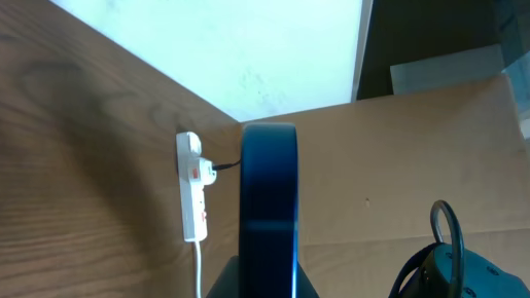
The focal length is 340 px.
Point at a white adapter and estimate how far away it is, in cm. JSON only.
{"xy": [198, 175], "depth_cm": 61.0}
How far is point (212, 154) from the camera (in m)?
0.824
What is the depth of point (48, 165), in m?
0.343
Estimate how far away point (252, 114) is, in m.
1.015
